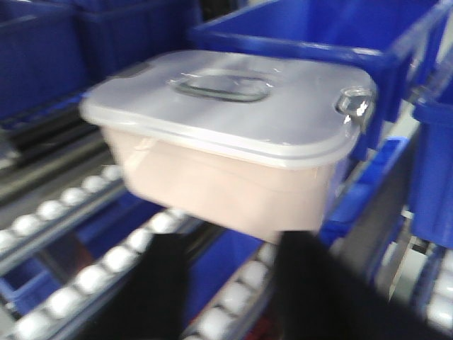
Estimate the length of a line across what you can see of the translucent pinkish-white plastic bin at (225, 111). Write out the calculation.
Physical size ≈ 23.3 cm
Edges: (190, 212), (245, 55)
Size in the image = √((245 − 190)² + (212 − 55)²) = 166 px
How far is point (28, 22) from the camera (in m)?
0.64
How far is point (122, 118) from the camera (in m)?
0.37
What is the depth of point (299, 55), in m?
0.50
